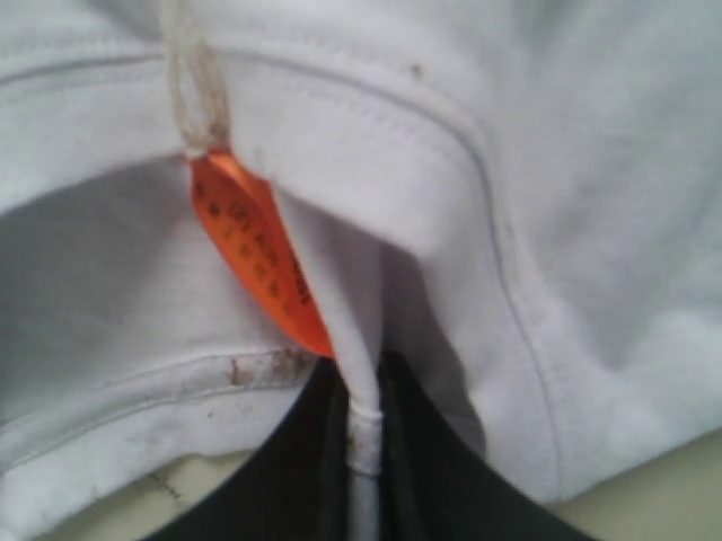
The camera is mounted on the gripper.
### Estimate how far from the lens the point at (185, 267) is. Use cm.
12 centimeters from the camera.

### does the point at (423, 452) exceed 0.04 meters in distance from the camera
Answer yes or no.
Yes

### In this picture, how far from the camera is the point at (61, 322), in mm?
115 millimeters from the camera.

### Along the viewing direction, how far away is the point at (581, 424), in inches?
Roughly 5 inches from the viewpoint.

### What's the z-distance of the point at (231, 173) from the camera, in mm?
Maybe 96 millimeters.

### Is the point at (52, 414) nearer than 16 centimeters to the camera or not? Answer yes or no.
Yes

